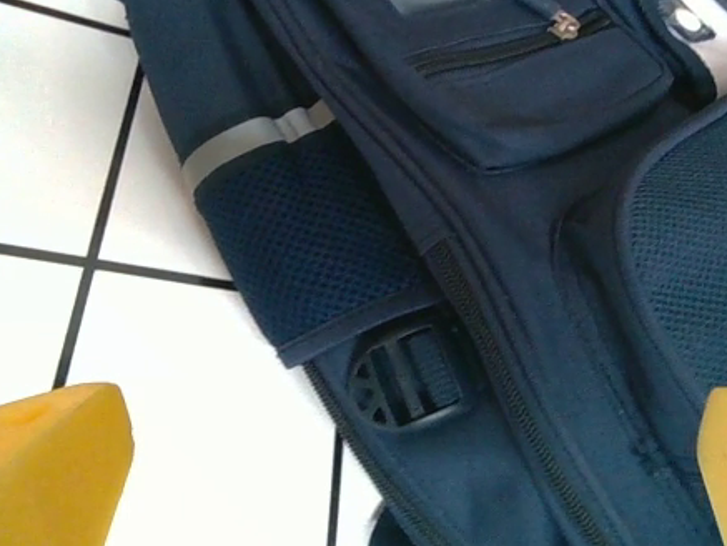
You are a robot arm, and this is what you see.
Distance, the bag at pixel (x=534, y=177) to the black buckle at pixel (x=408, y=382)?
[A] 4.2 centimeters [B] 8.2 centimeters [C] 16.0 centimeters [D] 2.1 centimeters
[B]
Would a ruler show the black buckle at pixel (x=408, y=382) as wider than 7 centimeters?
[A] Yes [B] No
[B]
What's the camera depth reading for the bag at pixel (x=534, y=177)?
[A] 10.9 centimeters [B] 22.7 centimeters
[B]
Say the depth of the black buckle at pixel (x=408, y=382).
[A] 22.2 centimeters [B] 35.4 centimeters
[A]
